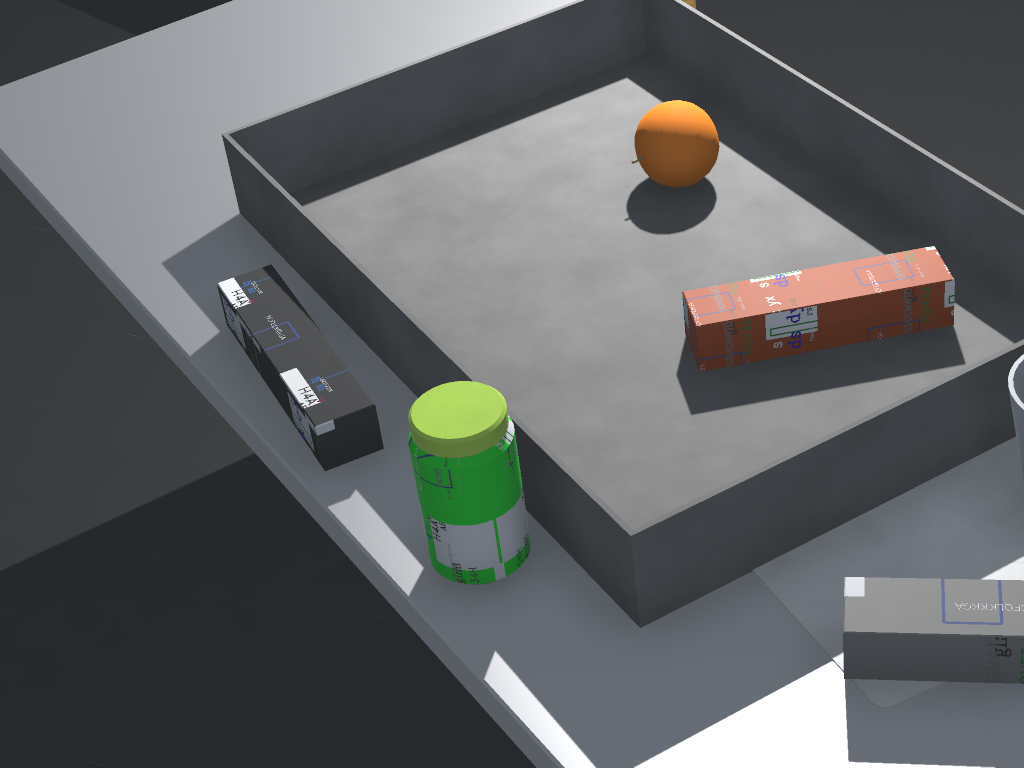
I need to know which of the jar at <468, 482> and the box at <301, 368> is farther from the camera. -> box
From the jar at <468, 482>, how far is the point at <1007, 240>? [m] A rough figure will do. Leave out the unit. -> 0.5
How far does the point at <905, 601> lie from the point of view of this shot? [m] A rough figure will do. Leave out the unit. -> 1.2
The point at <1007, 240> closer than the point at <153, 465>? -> Yes
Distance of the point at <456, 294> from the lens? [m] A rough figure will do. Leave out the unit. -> 1.5
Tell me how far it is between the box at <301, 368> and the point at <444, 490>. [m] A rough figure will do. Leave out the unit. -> 0.2
